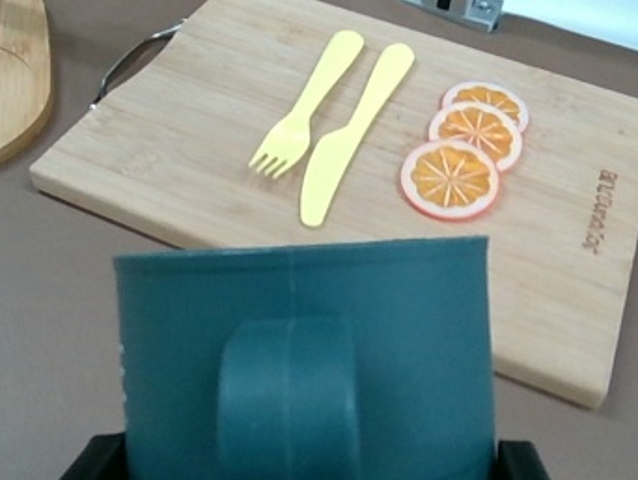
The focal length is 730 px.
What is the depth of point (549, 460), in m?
0.330
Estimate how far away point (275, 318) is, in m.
0.115
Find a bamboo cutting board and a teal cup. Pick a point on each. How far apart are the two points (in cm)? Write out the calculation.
Bamboo cutting board: pixel (155, 157), depth ~ 41.5 cm
Teal cup: pixel (308, 385), depth ~ 10.4 cm
Gap across the image ~ 12.4 cm
Depth gap = 41.5 - 10.4 = 31.1 cm
Straight-line distance = sqrt(gap across the image**2 + depth gap**2) = sqrt(12.4**2 + 31.1**2) = 33.5 cm
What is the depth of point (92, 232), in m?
0.397
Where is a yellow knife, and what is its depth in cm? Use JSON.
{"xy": [338, 144], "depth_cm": 42.9}
